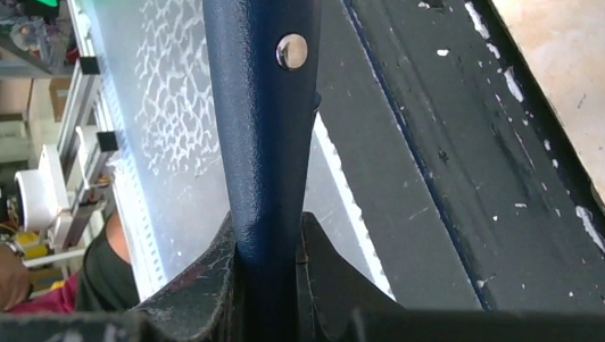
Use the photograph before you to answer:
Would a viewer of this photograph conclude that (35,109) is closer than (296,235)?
No

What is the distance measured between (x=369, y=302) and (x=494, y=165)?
6.25 inches

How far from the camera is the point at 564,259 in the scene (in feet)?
0.658

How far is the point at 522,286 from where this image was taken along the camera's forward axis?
21.7 centimetres

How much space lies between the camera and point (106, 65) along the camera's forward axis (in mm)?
658

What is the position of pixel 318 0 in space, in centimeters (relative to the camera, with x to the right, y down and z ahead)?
(0.3, -3.2, 9.0)

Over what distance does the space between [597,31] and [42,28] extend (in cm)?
399.8

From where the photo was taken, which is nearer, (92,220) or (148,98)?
(148,98)

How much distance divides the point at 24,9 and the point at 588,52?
402.5 centimetres

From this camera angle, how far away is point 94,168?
0.679m

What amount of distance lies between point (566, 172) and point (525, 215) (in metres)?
0.026

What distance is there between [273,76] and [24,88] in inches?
223.86

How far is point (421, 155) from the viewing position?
0.251 m

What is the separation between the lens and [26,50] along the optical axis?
353.7 centimetres

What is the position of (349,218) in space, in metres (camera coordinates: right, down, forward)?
(0.028, 0.028, 0.298)

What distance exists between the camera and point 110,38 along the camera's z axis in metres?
0.625

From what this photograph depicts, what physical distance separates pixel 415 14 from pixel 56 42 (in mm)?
4020

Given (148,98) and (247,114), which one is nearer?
(247,114)

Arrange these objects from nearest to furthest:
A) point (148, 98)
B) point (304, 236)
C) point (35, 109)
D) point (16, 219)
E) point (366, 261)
point (304, 236)
point (366, 261)
point (148, 98)
point (16, 219)
point (35, 109)

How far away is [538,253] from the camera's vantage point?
20.9cm

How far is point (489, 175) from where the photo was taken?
0.729ft

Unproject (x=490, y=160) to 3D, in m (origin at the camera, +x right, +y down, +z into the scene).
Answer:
(0.084, -0.005, 0.221)

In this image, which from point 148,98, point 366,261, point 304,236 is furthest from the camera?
point 148,98
